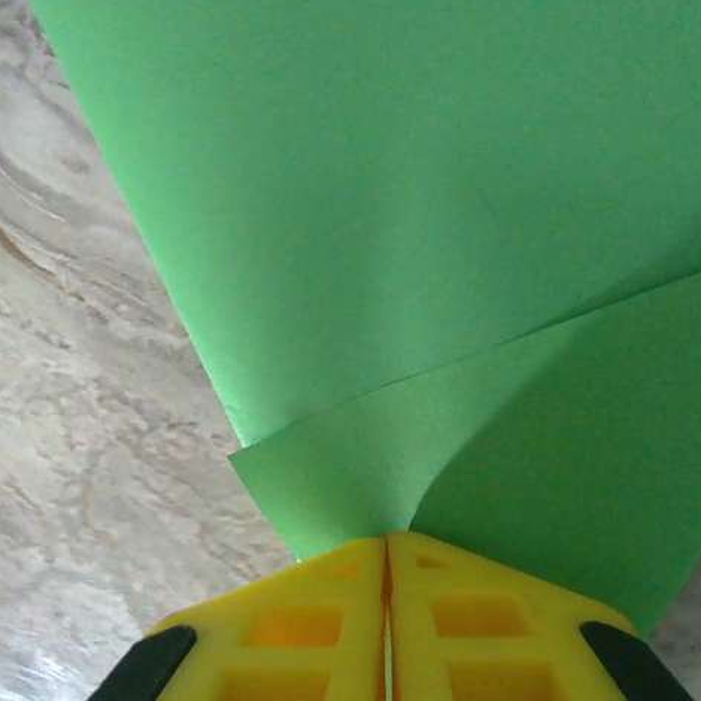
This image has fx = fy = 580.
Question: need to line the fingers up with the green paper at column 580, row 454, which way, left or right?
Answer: right

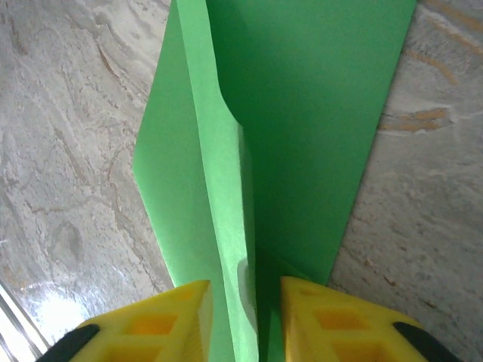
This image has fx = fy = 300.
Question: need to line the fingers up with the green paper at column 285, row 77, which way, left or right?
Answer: right

